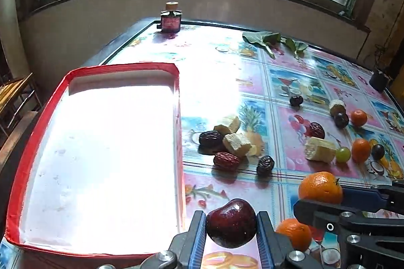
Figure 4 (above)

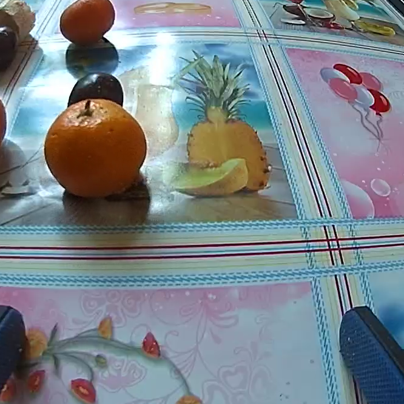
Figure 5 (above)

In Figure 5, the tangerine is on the left.
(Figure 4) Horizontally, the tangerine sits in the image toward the right.
